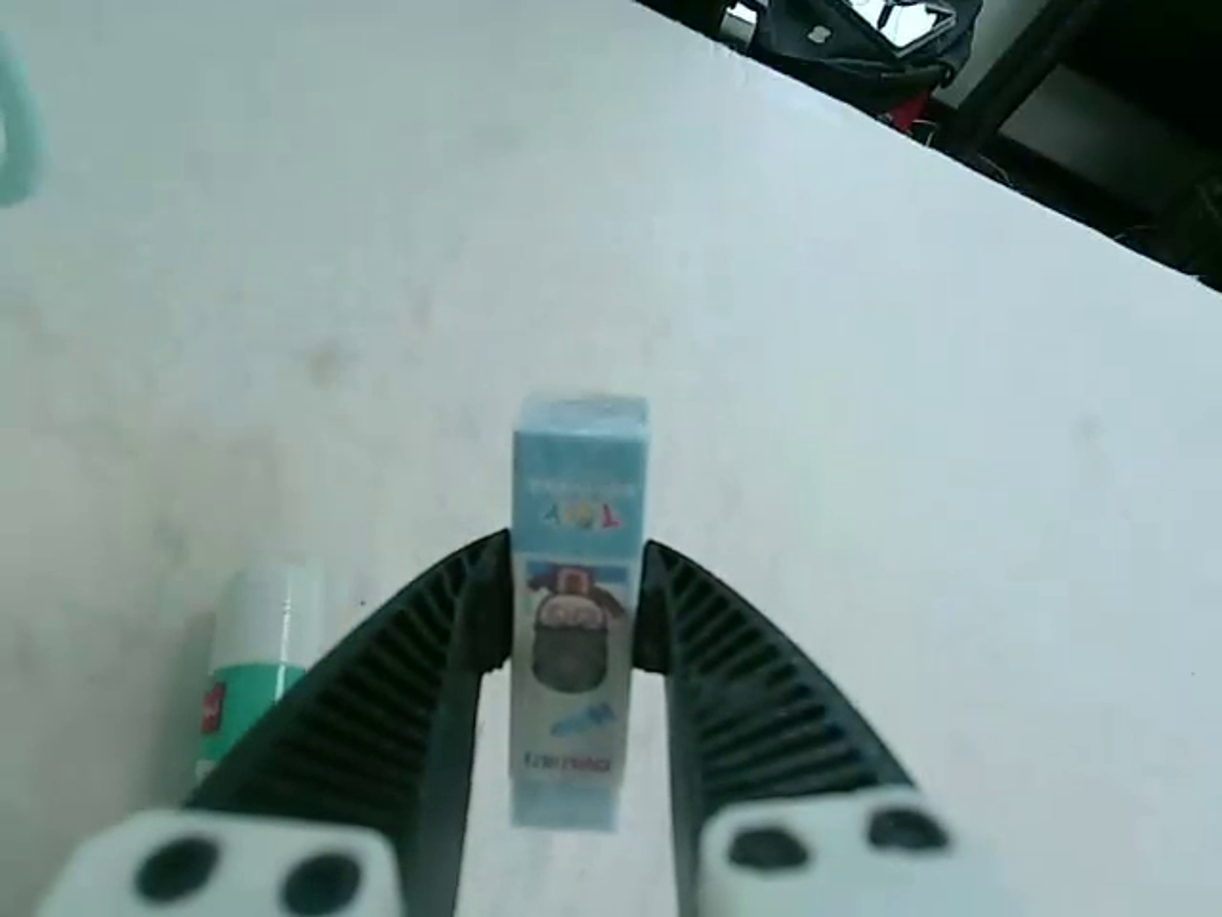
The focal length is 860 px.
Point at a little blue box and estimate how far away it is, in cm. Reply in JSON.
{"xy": [579, 480], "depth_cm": 12.3}
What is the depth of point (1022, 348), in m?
0.41
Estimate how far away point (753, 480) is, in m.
0.29
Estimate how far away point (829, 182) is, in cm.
43.4
